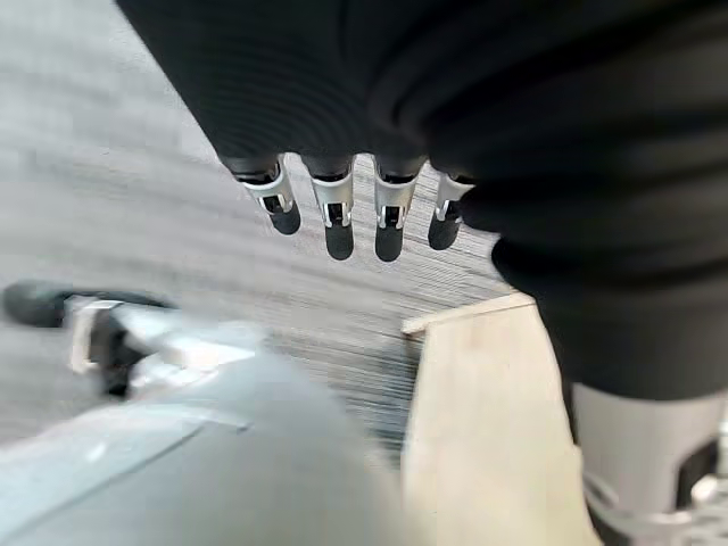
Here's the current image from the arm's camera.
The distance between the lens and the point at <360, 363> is 649 millimetres.
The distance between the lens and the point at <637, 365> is 64 millimetres.
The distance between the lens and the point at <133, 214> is 558 millimetres.
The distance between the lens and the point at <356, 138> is 79 millimetres.
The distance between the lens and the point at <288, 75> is 64 millimetres.
